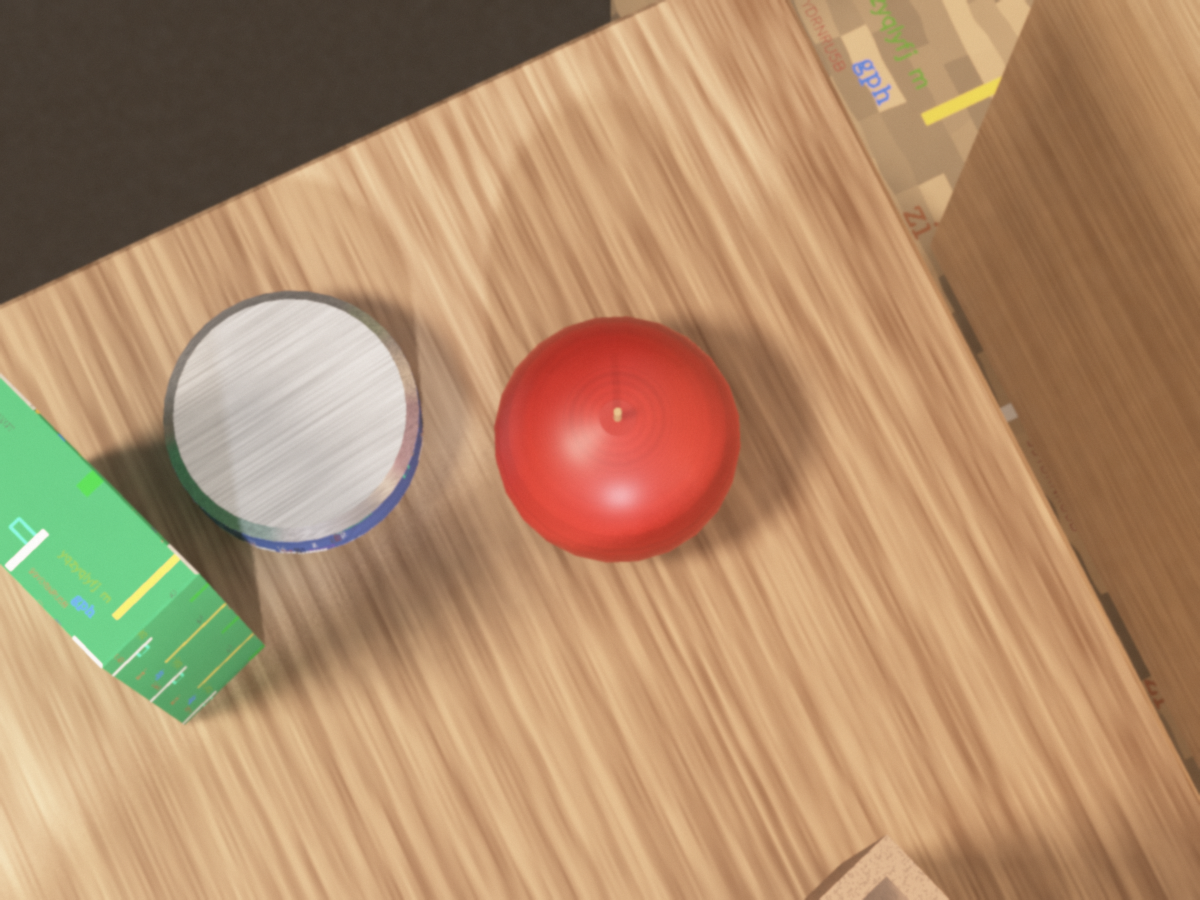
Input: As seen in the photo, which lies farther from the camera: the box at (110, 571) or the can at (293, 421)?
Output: the can
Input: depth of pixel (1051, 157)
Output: 1.484 m
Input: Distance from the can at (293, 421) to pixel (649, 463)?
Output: 0.124 m
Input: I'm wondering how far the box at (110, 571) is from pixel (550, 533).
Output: 0.181 m
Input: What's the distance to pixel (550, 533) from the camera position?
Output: 1.013 m
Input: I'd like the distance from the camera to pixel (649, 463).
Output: 0.991 m
